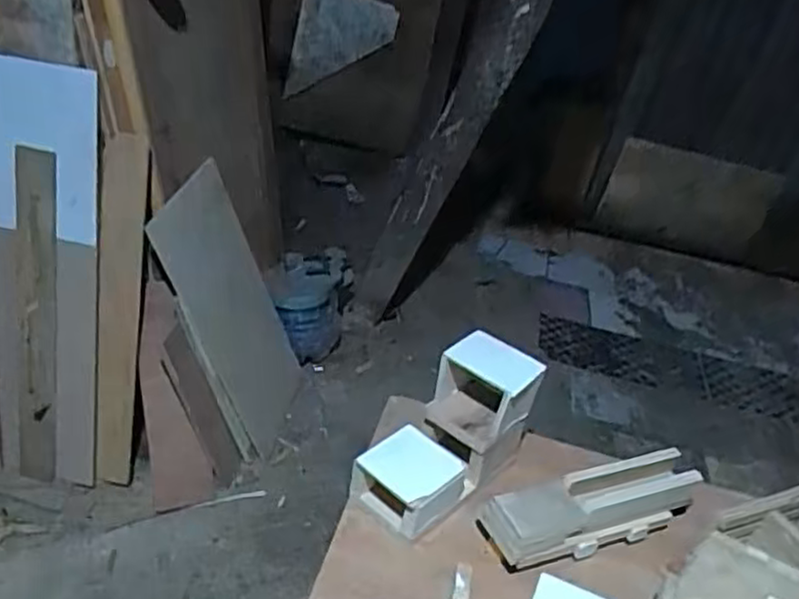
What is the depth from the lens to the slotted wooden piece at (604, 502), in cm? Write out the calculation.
Edge pixels: (489, 541), (702, 477)
True size across the line of sight ~ 28.7 cm
Size in pixels = sqrt((702 - 489)**2 + (541 - 477)**2) = 222 px
Focal length ~ 730 px
Distance = focal length * true size / size in pixels = 730 * 28.7 / 222 = 94.4 cm
